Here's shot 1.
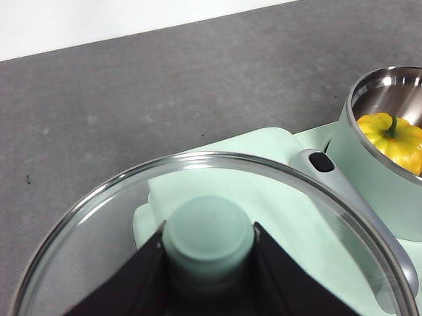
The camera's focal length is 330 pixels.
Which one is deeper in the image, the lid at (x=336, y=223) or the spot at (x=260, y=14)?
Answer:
the spot at (x=260, y=14)
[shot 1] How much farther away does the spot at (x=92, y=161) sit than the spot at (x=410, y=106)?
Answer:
7.8 cm
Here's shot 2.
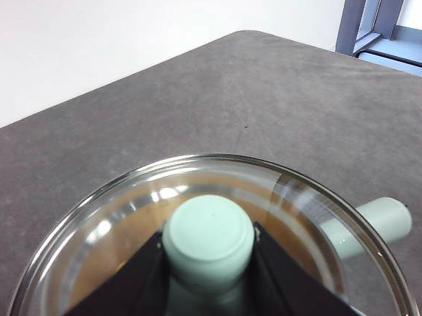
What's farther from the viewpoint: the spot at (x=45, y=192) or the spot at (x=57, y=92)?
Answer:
the spot at (x=57, y=92)
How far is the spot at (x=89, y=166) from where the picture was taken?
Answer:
46.1 cm
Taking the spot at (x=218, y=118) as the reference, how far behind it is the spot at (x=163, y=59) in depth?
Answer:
17.3 cm
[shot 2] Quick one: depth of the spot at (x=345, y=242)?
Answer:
16.4 cm
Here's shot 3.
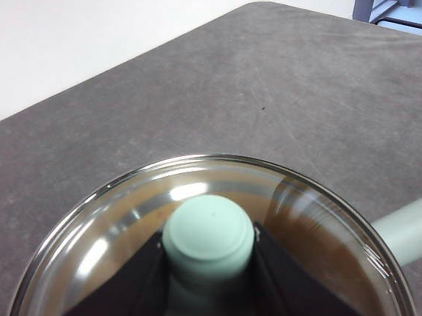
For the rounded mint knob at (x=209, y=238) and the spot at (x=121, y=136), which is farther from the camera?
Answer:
the spot at (x=121, y=136)
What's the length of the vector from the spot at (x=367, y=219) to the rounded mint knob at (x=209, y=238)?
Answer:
28.5 cm
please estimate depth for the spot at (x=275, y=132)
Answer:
44.6 cm
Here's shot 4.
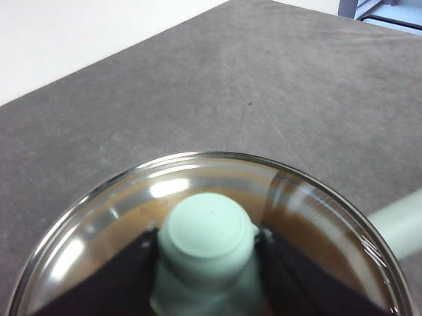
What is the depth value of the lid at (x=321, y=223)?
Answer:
17.1 cm
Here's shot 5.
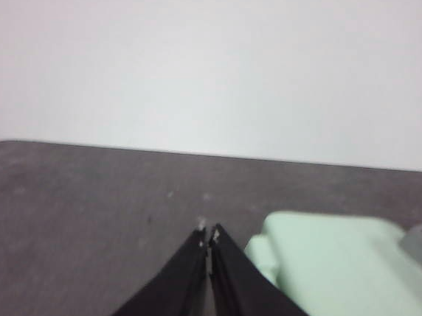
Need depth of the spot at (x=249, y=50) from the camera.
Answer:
67.5 cm
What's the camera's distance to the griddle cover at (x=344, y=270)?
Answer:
31.3 cm
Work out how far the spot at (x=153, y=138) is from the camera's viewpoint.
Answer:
73.6 cm
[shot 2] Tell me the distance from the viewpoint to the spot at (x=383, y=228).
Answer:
23.5 cm
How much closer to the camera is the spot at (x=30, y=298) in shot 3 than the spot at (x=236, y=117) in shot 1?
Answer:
35.9 cm
